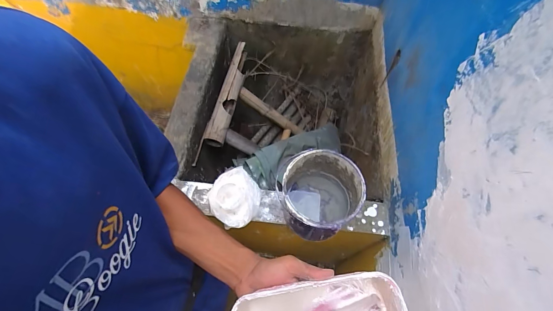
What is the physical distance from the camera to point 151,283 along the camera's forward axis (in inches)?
14.04

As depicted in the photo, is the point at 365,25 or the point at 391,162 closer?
the point at 391,162

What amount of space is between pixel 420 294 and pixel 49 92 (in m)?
0.673

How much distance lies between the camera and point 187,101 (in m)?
0.949

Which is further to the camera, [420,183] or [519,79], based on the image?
[420,183]

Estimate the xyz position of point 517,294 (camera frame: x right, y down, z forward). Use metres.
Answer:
(0.294, 0.170, 0.336)

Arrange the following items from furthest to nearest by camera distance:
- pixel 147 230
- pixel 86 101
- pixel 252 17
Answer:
pixel 252 17 → pixel 147 230 → pixel 86 101

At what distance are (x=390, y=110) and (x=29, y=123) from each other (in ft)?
2.792

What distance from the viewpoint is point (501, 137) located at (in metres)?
0.386

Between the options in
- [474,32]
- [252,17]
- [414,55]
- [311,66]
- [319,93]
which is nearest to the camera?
[474,32]

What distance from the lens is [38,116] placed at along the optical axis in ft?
0.637

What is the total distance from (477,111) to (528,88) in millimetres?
96

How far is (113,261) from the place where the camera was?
0.282m

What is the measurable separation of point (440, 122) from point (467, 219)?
0.663 ft

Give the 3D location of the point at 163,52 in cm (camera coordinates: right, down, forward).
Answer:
(-55.6, -50.6, 135.1)

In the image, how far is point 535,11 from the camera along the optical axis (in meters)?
0.354

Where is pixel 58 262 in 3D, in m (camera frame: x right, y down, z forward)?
(-0.172, 0.085, 0.216)

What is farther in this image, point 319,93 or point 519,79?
point 319,93

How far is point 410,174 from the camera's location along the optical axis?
0.672 m

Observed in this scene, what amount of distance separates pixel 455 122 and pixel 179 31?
1.189 metres

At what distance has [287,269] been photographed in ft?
1.198

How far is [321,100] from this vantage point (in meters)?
1.526

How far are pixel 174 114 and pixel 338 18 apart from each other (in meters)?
0.760
